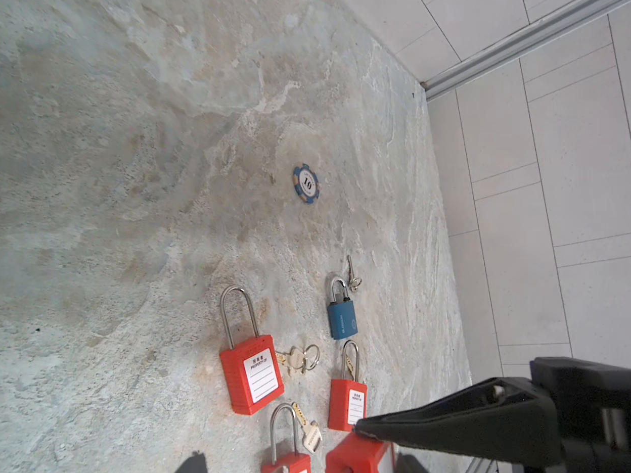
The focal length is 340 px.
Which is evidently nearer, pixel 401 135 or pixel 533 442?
pixel 533 442

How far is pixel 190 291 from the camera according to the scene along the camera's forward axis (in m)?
0.24

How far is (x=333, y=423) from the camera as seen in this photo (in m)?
0.32

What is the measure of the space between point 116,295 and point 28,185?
7.0 centimetres

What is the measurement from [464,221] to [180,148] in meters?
0.68

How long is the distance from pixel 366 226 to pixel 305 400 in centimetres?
23.4

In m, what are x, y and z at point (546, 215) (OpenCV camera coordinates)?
(0.450, -0.034, 0.693)

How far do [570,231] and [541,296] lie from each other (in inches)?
4.98

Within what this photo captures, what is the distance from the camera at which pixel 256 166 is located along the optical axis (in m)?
0.32

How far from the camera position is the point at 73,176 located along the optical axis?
19.6cm

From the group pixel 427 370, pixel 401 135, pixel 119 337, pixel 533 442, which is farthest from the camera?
pixel 401 135

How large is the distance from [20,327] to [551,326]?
2.656ft

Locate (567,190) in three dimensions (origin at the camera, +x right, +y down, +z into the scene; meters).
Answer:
(0.475, -0.077, 0.678)

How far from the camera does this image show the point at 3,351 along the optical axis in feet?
0.50

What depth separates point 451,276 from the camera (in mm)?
700

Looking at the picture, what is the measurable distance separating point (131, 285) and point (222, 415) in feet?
0.35

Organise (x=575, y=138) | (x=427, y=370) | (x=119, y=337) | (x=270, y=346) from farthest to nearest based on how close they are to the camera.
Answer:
(x=575, y=138) → (x=427, y=370) → (x=270, y=346) → (x=119, y=337)

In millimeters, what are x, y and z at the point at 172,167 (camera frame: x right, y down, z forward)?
(-104, -46, 248)

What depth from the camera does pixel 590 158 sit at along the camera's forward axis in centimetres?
66.1

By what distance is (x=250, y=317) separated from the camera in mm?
273

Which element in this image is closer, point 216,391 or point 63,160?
point 63,160

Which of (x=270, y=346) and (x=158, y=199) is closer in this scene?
(x=158, y=199)

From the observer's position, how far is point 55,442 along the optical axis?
0.16 metres
